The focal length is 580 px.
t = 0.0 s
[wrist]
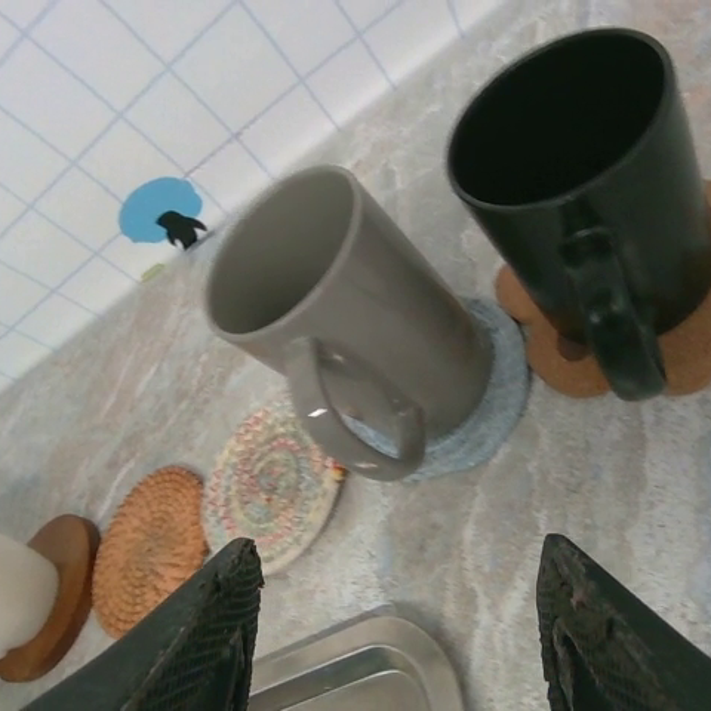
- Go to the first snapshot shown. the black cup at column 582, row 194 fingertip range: 5.1 in
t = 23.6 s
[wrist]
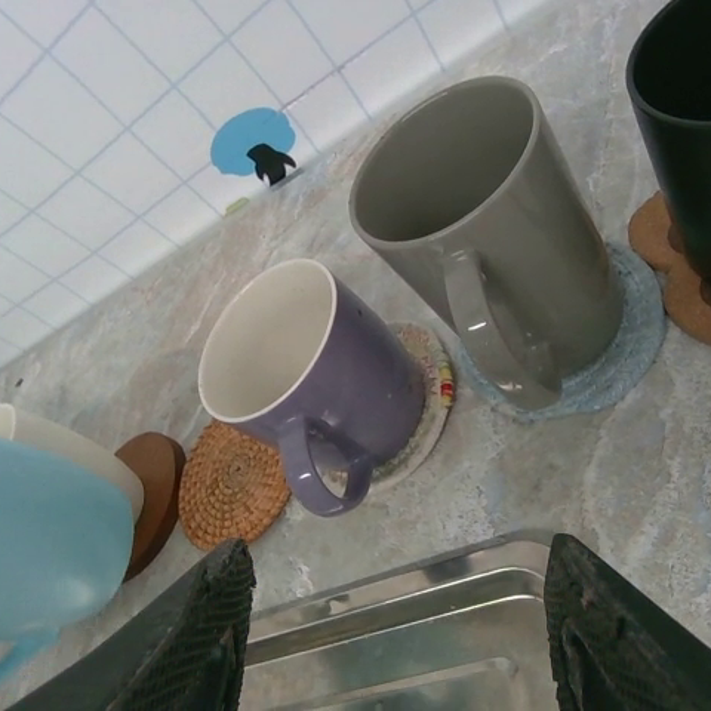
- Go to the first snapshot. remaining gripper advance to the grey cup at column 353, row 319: 4.8 in
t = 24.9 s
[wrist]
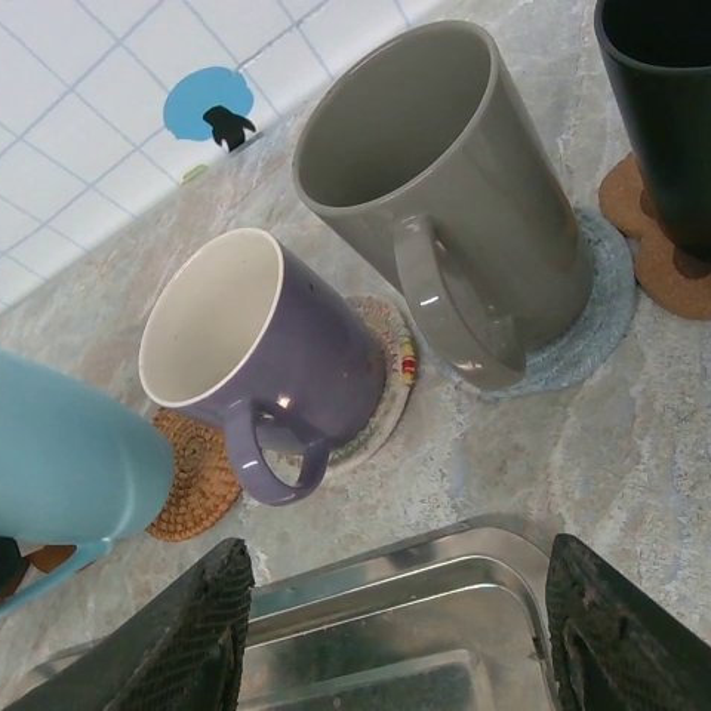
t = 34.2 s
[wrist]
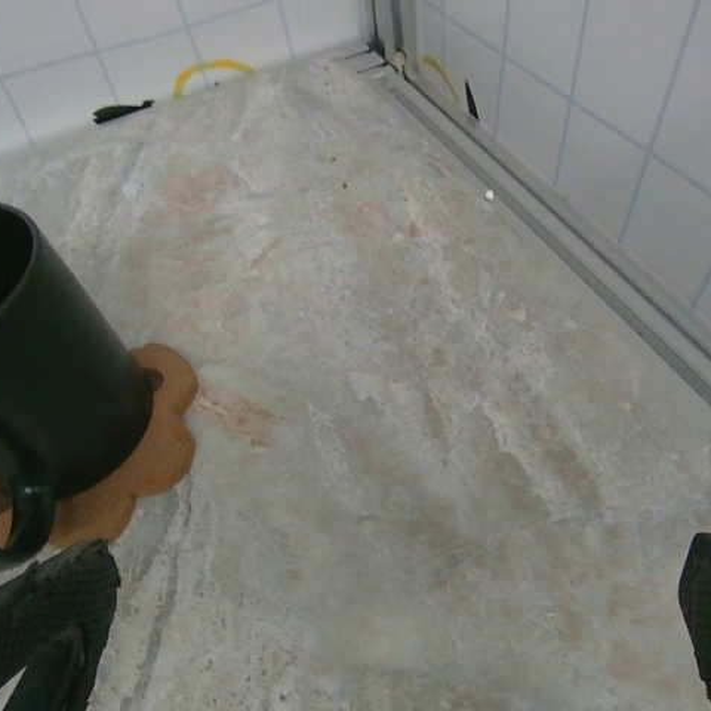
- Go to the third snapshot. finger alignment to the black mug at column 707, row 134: Right by 3.6 in, up by 2.3 in
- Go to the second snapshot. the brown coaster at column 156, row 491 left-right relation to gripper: Left
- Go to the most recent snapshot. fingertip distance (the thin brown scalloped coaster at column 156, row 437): 7.8 in
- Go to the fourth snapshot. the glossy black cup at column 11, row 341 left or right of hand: Left
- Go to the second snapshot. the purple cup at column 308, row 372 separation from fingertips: 5.9 in
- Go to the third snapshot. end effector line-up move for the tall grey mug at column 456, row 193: Right by 0.7 in, up by 1.6 in
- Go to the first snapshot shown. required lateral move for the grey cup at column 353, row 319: Left
